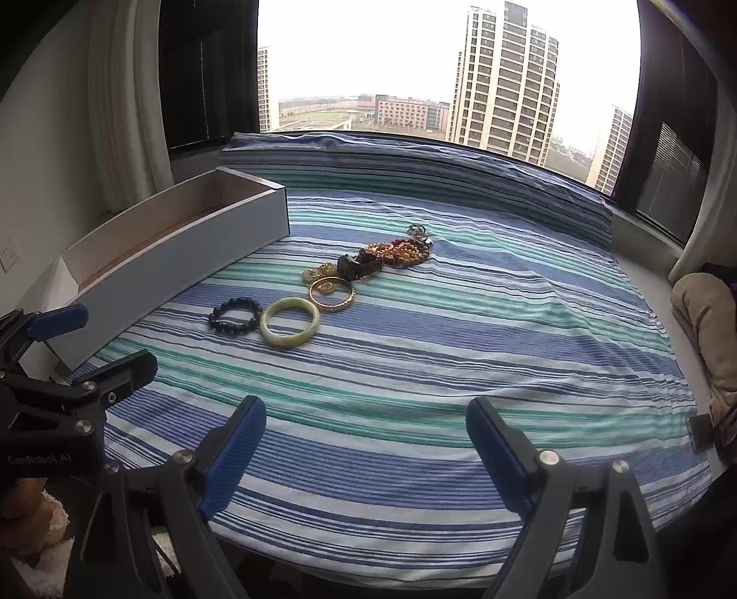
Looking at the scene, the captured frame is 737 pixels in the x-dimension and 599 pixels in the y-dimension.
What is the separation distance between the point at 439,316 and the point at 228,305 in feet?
0.97

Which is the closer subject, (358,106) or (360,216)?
(360,216)

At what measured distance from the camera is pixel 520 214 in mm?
644

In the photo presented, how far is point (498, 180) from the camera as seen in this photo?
613 mm

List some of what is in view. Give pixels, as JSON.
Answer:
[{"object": "beige cushion", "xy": [705, 314]}]

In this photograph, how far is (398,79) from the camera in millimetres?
618

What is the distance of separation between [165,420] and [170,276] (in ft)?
0.75

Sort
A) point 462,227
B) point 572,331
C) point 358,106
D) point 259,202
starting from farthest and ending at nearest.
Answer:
point 358,106
point 462,227
point 259,202
point 572,331

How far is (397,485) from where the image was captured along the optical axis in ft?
0.74

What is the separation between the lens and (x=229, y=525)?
183 millimetres

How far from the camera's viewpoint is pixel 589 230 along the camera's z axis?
606mm

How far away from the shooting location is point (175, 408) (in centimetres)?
25.9

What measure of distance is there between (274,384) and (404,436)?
150 mm

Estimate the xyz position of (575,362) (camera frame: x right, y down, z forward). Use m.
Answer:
(0.306, 0.066, 0.324)

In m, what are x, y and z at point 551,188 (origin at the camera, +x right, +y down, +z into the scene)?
(0.509, -0.352, 0.590)

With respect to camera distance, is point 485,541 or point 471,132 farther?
point 471,132

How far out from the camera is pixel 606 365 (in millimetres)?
318

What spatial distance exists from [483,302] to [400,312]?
0.13 metres
